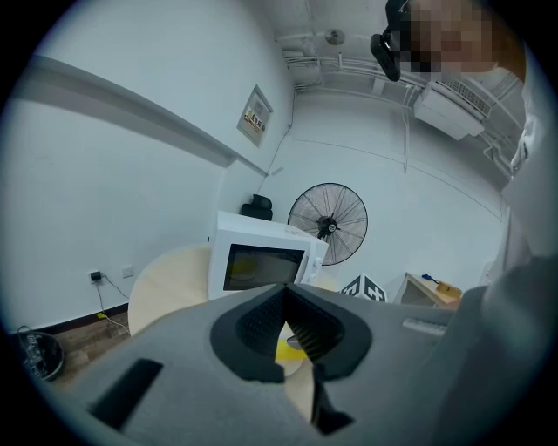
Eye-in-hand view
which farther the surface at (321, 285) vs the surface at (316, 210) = surface at (316, 210)
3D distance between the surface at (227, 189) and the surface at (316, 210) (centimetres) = 92
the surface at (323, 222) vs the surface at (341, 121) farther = surface at (341, 121)
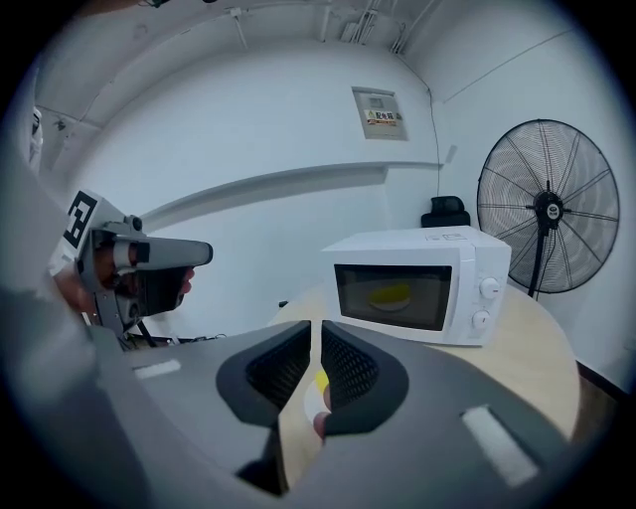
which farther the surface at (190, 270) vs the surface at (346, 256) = surface at (346, 256)
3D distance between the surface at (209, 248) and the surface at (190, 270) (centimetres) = 5
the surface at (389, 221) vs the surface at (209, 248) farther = surface at (389, 221)
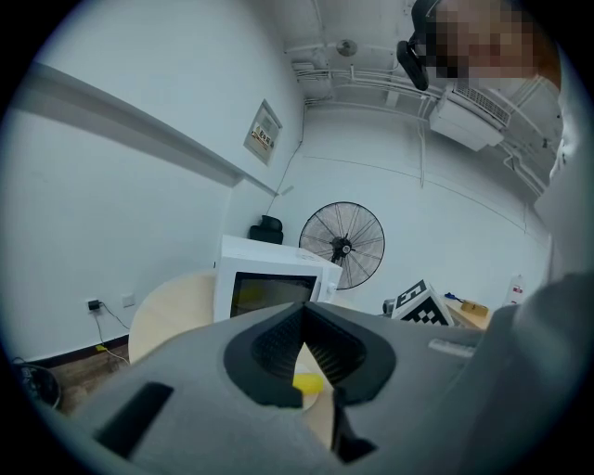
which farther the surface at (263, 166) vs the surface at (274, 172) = surface at (274, 172)
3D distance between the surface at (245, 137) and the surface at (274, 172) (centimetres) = 60
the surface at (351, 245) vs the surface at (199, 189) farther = surface at (351, 245)
